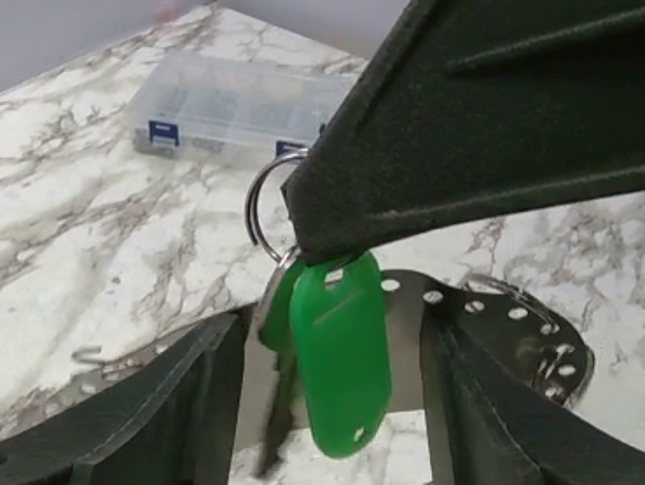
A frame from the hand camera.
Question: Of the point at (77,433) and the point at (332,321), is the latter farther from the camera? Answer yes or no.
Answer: Yes

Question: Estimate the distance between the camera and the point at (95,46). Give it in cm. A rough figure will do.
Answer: 82 cm

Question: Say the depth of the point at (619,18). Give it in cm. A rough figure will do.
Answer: 9 cm

